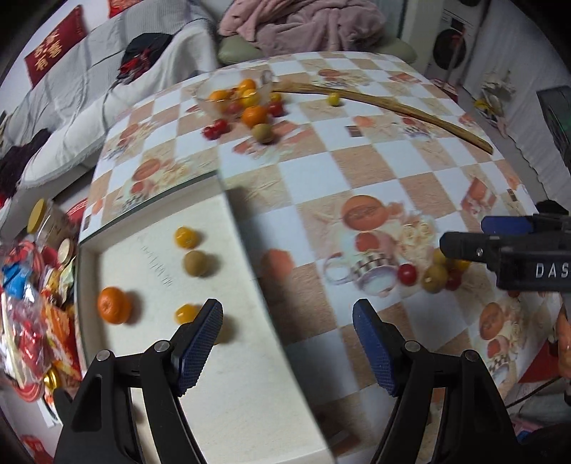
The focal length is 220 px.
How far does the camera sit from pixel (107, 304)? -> 152 mm
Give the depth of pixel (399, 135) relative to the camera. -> 268 mm
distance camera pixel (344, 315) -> 181 mm
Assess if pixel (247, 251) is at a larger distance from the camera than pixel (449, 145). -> no
